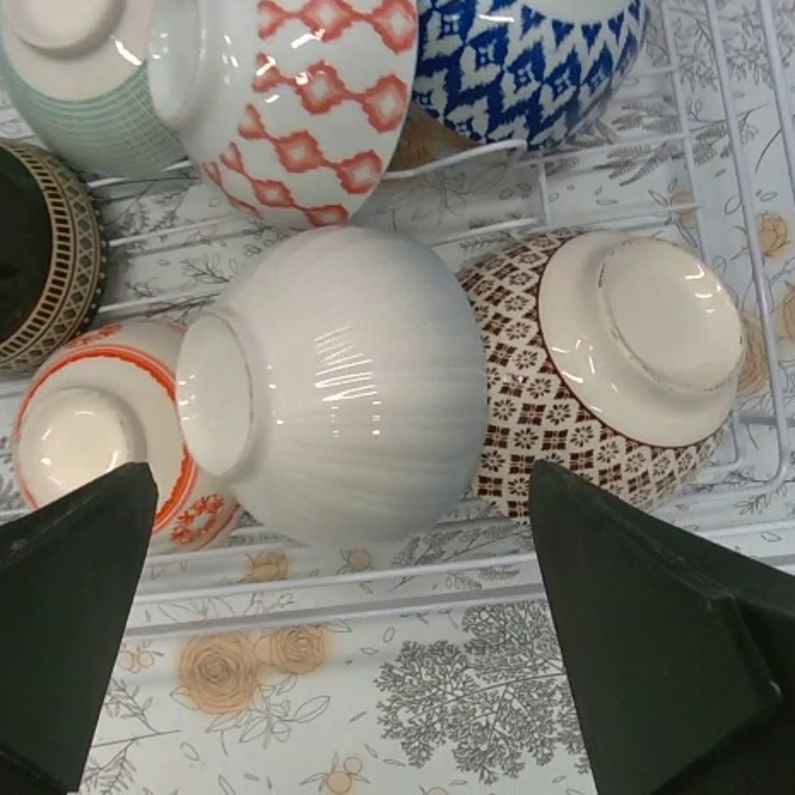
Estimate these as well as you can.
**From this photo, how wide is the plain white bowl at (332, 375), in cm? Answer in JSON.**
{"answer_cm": 10.2}

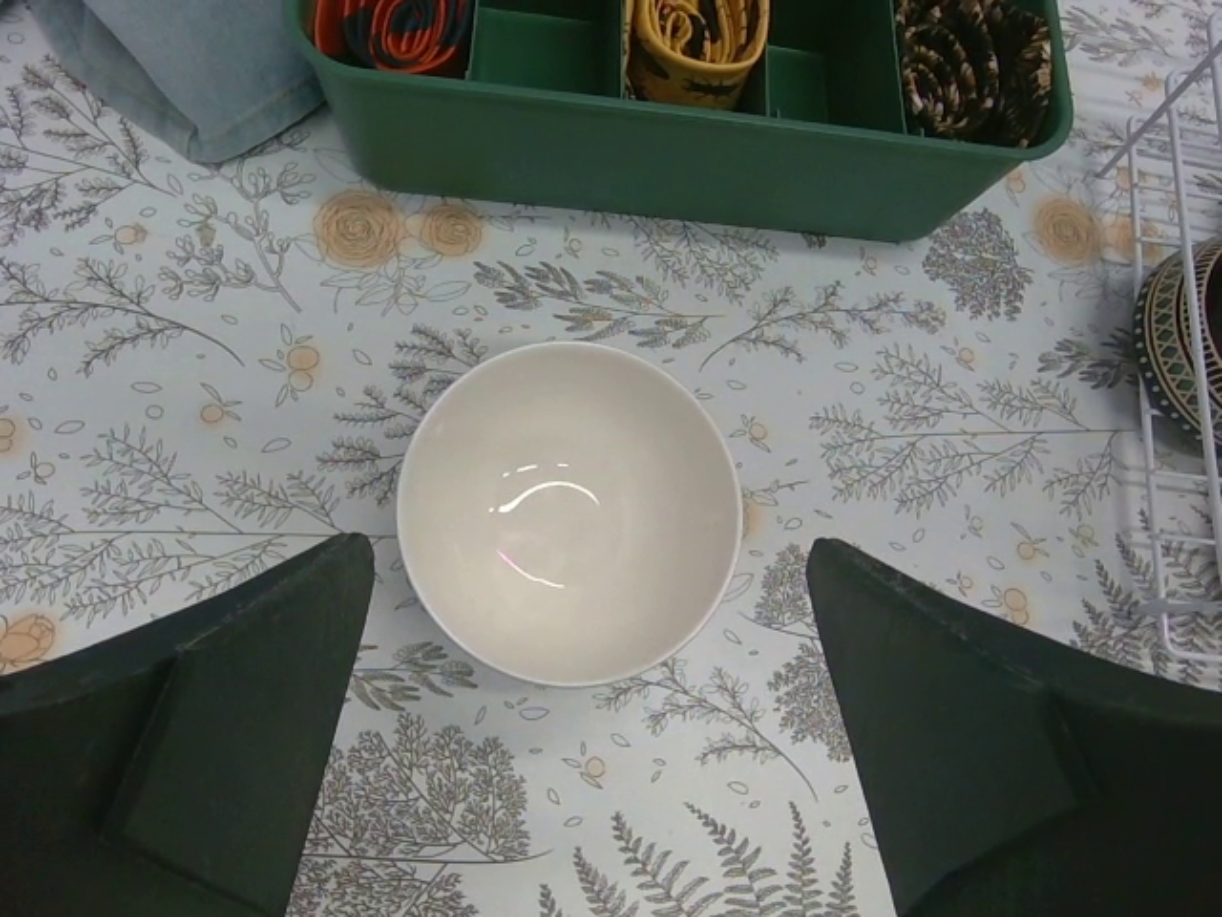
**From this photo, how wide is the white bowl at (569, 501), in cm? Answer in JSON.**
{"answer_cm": 11.5}

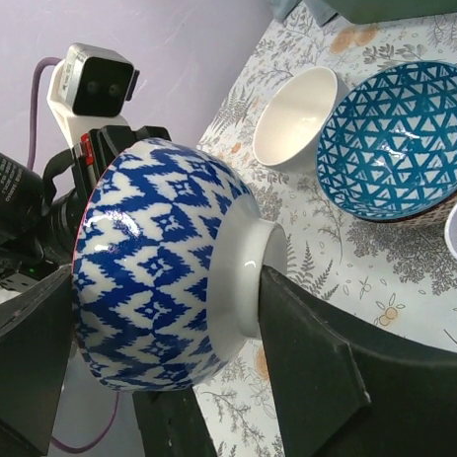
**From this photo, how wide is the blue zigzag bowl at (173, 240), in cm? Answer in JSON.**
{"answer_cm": 6.8}

